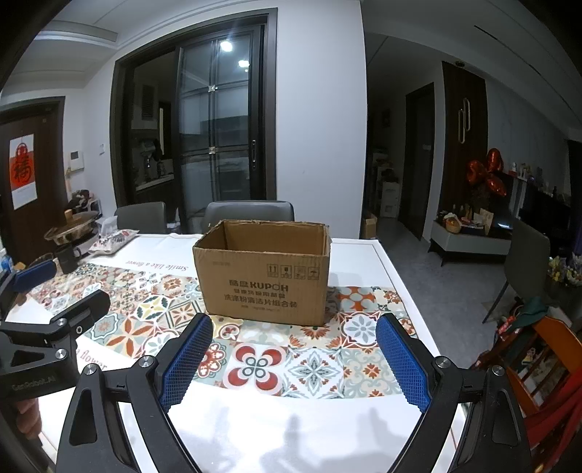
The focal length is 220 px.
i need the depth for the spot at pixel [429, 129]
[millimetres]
That's 2161 mm.
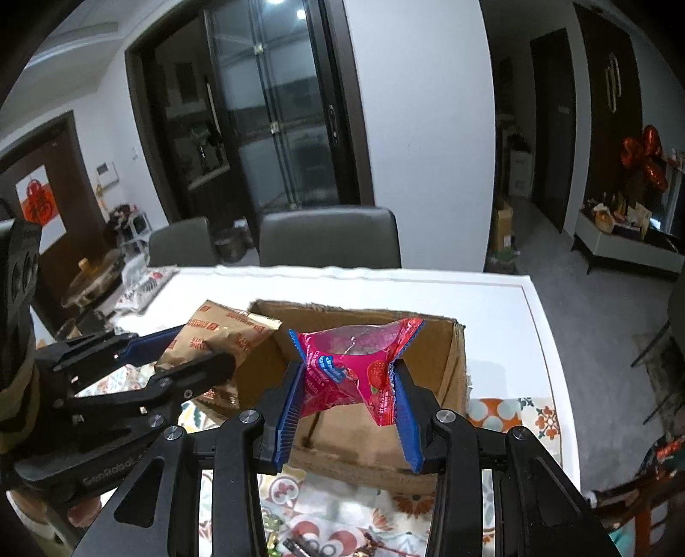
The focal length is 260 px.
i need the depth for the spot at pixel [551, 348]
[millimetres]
That's 338 mm.
